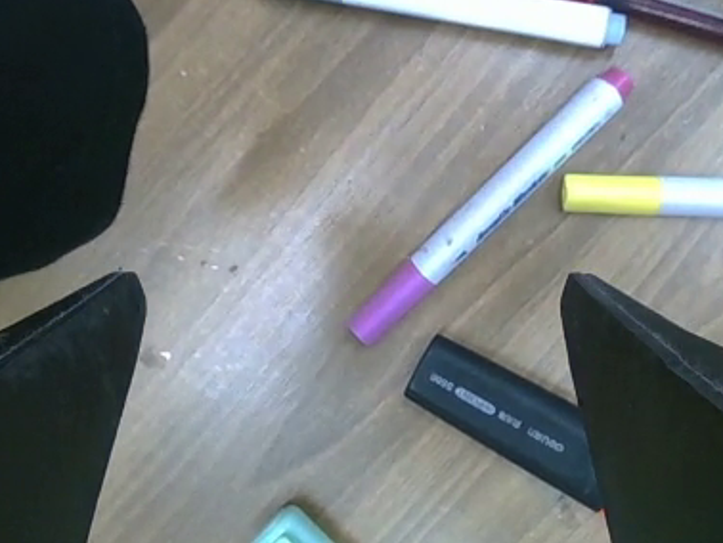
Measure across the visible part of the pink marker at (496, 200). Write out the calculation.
True size ~ 12.2 cm
Opposite edges: (356, 337), (626, 74)
Apparent size = sqrt((626 - 356)**2 + (337 - 74)**2) = 377 px
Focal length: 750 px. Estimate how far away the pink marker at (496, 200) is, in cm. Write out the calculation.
Distance from the camera = focal length * true size / apparent size = 750 * 12.2 / 377 = 24.3 cm
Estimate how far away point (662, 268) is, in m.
0.248
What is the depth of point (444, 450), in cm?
25.6
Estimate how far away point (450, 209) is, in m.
0.255
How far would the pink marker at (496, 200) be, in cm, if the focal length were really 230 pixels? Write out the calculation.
Distance from the camera = focal length * true size / apparent size = 230 * 12.2 / 377 = 7.4 cm
